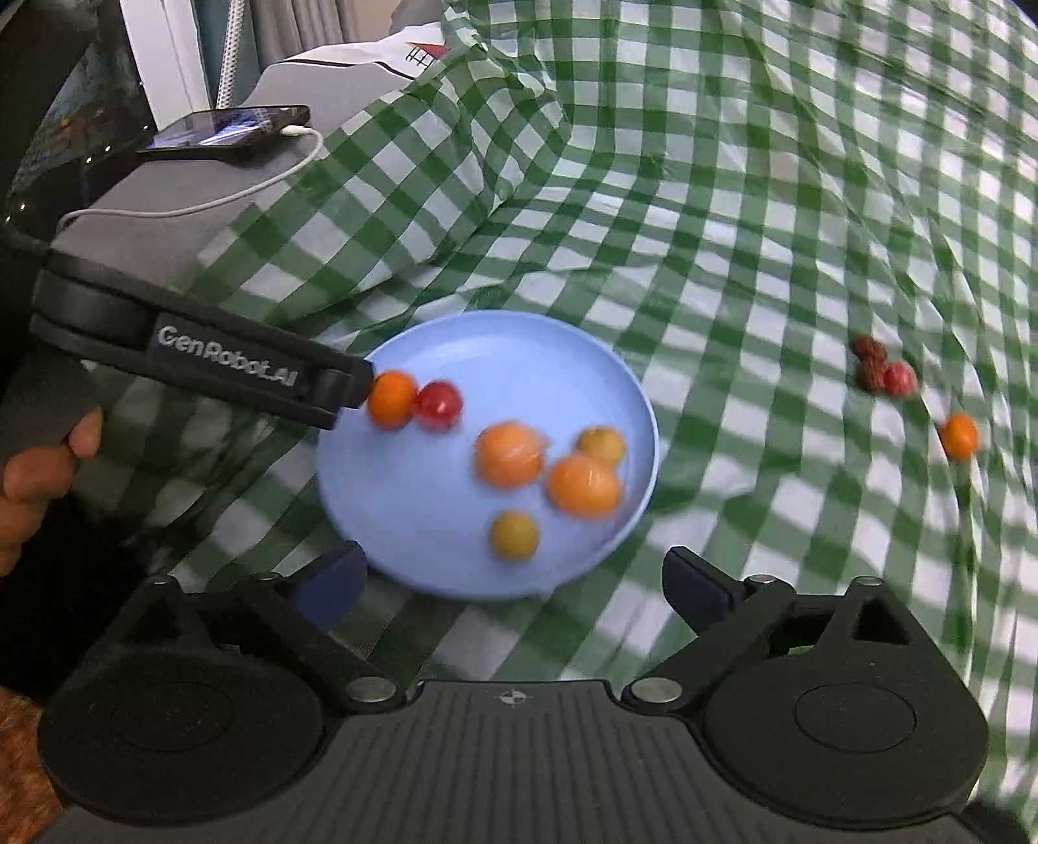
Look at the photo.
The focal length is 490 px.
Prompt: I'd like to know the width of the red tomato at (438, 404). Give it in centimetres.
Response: 3.0 centimetres.

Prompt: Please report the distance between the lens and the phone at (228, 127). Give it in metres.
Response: 0.268 metres.

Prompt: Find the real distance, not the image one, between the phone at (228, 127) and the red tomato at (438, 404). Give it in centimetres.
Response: 28.0 centimetres.

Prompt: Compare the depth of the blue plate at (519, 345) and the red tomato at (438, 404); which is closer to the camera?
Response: The red tomato.

